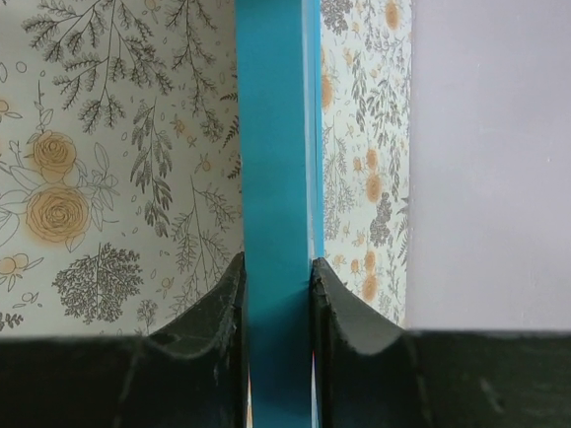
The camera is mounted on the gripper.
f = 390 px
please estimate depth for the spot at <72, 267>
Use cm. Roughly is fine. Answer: 27
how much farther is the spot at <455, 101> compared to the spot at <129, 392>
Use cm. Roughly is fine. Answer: 55
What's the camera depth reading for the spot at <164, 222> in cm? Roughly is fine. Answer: 32
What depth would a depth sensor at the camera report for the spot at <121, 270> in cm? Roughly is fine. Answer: 30
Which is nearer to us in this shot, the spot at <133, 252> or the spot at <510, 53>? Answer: spot at <133, 252>
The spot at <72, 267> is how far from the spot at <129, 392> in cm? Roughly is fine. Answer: 27
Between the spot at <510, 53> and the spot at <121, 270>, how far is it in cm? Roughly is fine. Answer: 57
